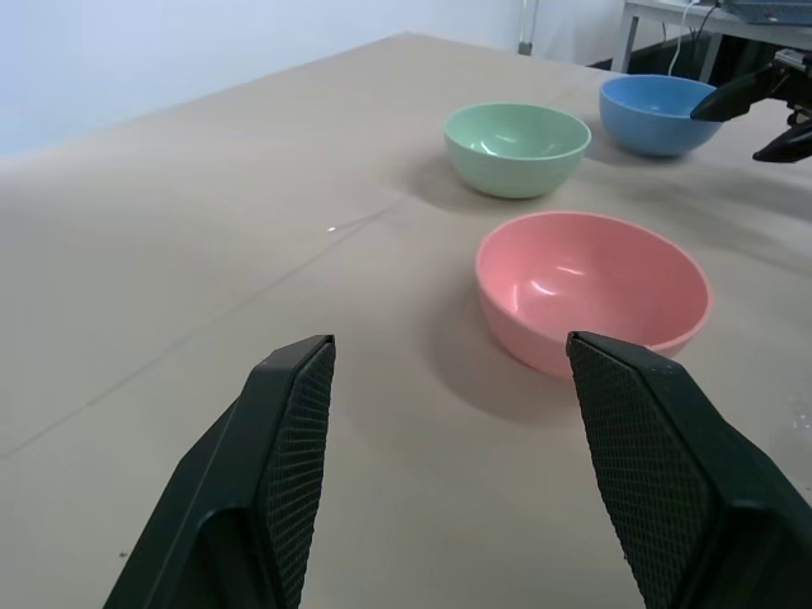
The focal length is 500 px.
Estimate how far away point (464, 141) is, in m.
0.486
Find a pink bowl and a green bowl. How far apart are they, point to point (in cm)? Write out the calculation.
Pink bowl: at (560, 273), depth ≈ 34.4 cm
Green bowl: at (509, 132), depth ≈ 50.1 cm
Difference in the image plane ≈ 15.2 cm
Depth difference = 50.1 - 34.4 = 15.7 cm
Total distance = √(difference in the image plane² + depth difference²) = √(15.2² + 15.7²) = 21.9 cm
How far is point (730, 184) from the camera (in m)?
0.454
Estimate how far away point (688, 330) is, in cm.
26.0
